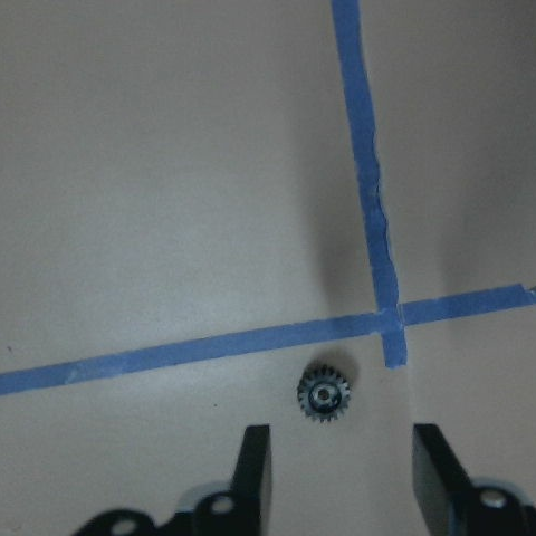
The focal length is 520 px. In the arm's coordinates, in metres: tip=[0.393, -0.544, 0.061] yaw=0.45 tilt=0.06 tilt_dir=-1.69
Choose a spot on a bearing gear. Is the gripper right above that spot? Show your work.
Bearing gear: at (324, 388)
Where the gripper would land: (336, 382)
Error right in the image ≈ -0.005 m
Error up in the image ≈ -0.003 m
Image right, in the arm's axes = (cos(yaw), sin(yaw)) = (cos(0.45), sin(0.45)) = (0.900, 0.435)
Image up, in the arm's axes = (-sin(yaw), cos(yaw)) = (-0.435, 0.900)
Move = error right × image right + error up × image up = -0.005 × (0.900, 0.435) + (-0.003) × (-0.435, 0.900) = (-0.003, -0.005) m
New position = tip + move = (0.393, -0.544) + (-0.003, -0.005) = (0.390, -0.549) m
Distance to move = √((-0.003)² + (-0.005)²) = 0.006 m
Lined up (within 0.02 m)? 0.006 < 0.02, so yes
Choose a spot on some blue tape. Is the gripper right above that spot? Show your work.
Blue tape: at (369, 170)
Where the gripper would land: (336, 382)
Error right in the image ≈ 0.014 m
Error up in the image ≈ 0.087 m
Image right, in the arm's axes = (cos(yaw), sin(yaw)) = (cos(0.45), sin(0.45)) = (0.900, 0.435)
Image up, in the arm's axes = (-sin(yaw), cos(yaw)) = (-0.435, 0.900)
Move = error right × image right + error up × image up = 0.014 × (0.900, 0.435) + 0.087 × (-0.435, 0.900) = (-0.025, 0.084) m
New position = tip + move = (0.393, -0.544) + (-0.025, 0.084) = (0.368, -0.460) m
Distance to move = √((-0.025)² + 0.084²) = 0.088 m
Lined up (within 0.02 m)? 0.088 ≥ 0.02, so no
